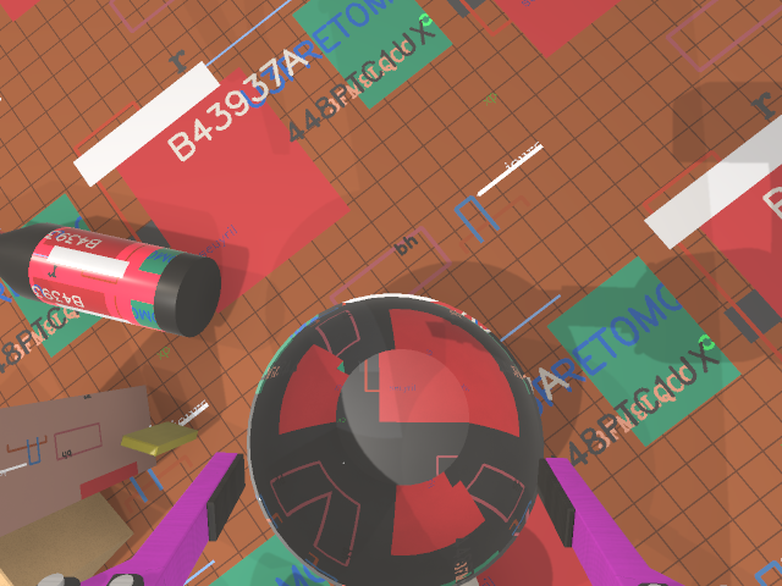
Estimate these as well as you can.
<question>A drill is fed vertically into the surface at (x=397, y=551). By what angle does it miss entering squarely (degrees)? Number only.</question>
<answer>71</answer>
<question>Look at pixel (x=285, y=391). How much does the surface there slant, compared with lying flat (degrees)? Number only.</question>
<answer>74</answer>
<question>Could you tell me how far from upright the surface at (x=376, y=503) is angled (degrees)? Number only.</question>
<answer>33</answer>
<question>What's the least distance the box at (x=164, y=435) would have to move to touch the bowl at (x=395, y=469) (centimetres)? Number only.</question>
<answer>8</answer>
